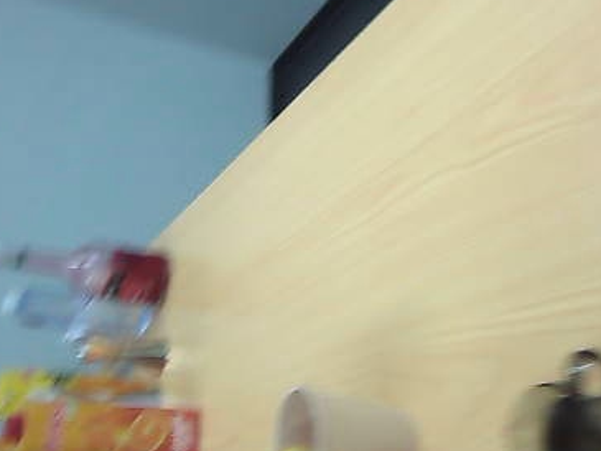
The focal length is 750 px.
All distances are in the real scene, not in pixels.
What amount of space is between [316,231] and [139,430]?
1.228 ft

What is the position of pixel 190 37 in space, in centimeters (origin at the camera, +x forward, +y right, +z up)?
(275.1, -40.6, 69.3)

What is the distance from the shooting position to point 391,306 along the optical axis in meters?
0.64

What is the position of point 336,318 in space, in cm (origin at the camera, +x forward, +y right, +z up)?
(72.3, 3.5, -9.0)

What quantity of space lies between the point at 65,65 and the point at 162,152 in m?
0.43

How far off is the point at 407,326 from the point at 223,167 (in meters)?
2.11

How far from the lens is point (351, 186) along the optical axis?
0.74m

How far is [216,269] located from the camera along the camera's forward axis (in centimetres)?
104.2

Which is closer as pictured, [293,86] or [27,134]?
[27,134]

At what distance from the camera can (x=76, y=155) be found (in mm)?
2394

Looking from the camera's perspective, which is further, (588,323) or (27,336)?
(27,336)

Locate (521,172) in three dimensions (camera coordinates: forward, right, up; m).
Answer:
(0.531, 0.154, 0.037)

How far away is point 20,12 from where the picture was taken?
8.097ft

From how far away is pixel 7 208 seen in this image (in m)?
2.22

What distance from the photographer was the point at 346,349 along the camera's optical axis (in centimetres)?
69.7

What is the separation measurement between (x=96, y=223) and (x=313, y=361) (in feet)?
5.70

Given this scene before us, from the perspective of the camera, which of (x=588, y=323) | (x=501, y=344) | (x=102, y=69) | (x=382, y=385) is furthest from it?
(x=102, y=69)

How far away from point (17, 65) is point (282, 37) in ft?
3.12

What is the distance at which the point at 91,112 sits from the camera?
2475 mm

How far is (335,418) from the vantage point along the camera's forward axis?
54.0 cm

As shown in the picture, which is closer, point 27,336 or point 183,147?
point 27,336

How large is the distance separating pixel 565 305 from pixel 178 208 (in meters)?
2.13

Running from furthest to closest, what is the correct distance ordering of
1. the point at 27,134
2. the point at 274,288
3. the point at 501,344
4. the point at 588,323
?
1. the point at 27,134
2. the point at 274,288
3. the point at 501,344
4. the point at 588,323
